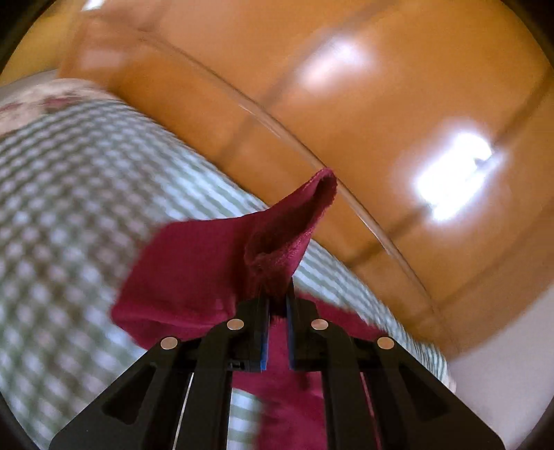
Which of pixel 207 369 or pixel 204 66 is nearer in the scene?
pixel 207 369

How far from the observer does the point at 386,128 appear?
12.14 inches

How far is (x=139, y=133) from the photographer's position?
0.941ft

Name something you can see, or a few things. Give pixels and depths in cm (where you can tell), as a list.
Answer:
- checked bedcover (69, 208)
- maroon garment (194, 277): 20.3 cm
- wooden panelled wall (381, 121): 30.3 cm

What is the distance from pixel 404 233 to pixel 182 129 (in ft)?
1.716

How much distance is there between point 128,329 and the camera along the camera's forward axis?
137mm

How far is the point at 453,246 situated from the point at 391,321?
0.263 meters

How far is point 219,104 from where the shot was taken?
1.083 ft

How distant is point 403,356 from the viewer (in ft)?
0.178

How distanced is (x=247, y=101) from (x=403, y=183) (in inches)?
13.09

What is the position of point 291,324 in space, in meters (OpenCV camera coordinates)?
(0.006, 0.037, 0.080)

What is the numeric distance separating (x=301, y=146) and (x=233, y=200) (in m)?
0.153

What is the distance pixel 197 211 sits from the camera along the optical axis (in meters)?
0.295

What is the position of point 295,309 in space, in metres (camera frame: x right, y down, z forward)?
(0.008, 0.033, 0.086)

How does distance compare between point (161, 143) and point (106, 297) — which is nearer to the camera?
point (106, 297)

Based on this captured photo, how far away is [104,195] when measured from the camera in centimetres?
19.5

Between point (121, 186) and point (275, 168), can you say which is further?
point (275, 168)

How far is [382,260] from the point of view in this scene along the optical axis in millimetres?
468
